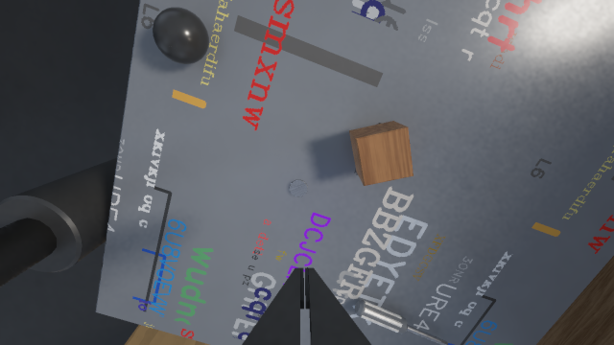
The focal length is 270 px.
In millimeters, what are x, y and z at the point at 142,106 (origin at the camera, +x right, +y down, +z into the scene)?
(-152, -61, 244)

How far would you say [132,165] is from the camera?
263mm

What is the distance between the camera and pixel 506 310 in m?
0.31

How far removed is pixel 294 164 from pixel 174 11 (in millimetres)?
152

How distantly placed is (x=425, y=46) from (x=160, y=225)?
1.016 ft

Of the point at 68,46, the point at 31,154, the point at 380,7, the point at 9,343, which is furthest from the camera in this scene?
the point at 9,343

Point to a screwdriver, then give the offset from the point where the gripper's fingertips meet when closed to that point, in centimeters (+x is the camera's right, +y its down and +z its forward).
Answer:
(390, 320), offset (9.5, 10.9, 14.5)

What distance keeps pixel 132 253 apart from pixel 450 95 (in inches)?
14.30

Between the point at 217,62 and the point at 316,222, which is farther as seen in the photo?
the point at 316,222

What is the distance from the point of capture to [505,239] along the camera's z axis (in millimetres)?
279

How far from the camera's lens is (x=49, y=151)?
106.5 cm

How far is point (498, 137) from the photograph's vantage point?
246mm

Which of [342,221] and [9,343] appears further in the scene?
[9,343]

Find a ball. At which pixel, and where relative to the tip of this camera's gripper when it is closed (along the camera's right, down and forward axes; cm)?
(180, 35), offset (-8.9, -15.5, 3.9)

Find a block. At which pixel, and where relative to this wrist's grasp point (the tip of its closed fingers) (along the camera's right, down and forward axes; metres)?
[382, 152], offset (0.062, -0.072, 0.060)

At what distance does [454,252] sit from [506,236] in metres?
0.05

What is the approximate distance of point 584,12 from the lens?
8.41 inches

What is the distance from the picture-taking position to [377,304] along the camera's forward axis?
0.31 m

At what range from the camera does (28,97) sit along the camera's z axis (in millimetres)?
999

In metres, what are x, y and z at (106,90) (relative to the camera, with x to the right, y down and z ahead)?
(-0.747, -0.305, 0.985)
